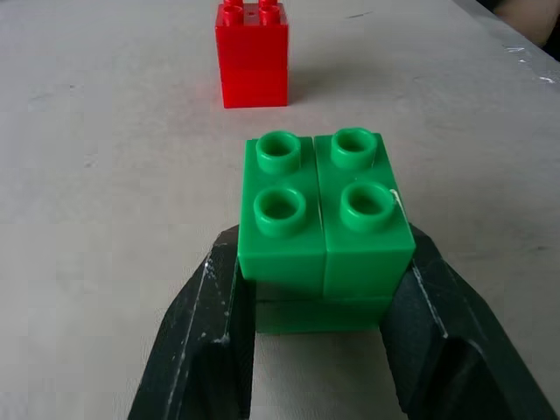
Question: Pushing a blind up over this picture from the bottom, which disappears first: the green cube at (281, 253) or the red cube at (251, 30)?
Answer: The green cube

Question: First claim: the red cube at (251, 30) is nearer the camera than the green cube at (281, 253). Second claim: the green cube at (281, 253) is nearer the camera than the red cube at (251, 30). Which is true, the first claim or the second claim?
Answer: The second claim

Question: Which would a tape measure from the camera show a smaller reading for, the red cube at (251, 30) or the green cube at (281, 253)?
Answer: The green cube

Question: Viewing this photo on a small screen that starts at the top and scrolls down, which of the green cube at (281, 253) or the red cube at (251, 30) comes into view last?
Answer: The green cube

